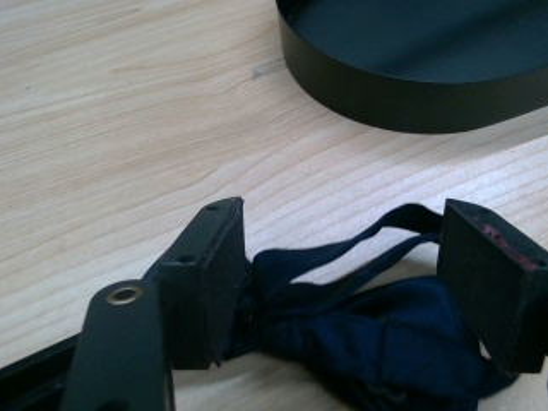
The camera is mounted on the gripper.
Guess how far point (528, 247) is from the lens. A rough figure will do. approximately 3 inches
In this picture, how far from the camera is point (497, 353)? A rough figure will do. approximately 3 inches
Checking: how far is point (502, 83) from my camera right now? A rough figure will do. approximately 6 inches
